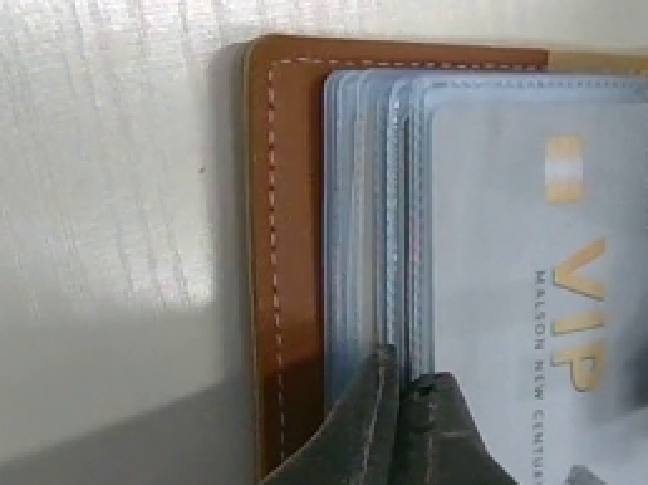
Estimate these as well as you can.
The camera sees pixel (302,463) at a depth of 105 mm.
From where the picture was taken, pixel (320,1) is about 152 mm away.
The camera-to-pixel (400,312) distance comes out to 149 mm.
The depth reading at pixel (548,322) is 160 mm.
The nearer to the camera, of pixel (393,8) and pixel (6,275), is pixel (6,275).
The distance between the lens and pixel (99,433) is 140 mm.
